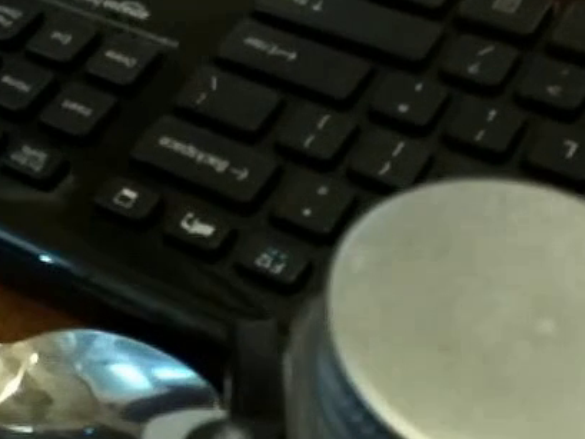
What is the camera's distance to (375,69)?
259 millimetres

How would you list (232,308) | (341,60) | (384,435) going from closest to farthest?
(384,435)
(232,308)
(341,60)

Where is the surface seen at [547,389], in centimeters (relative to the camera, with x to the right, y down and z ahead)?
(2.6, 1.7, 10.8)

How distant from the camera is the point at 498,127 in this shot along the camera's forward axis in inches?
9.47

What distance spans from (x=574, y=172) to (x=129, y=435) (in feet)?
0.36

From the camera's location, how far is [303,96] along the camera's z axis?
9.97 inches

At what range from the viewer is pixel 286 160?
242 millimetres

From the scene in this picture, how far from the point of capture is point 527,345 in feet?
0.37

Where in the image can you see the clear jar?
(509, 395)

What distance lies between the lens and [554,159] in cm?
23.4

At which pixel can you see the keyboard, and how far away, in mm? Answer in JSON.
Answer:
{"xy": [295, 80], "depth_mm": 253}

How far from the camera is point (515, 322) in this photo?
0.372 feet

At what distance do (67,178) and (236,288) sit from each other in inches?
2.03

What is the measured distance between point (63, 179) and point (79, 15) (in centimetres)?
5.6

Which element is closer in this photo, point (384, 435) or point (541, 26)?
point (384, 435)

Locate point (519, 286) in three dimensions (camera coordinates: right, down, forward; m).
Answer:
(0.025, 0.007, 0.117)

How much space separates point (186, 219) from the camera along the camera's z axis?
0.23 metres

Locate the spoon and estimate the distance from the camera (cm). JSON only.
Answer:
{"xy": [87, 381], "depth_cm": 21.4}

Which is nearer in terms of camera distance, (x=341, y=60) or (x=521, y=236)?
(x=521, y=236)
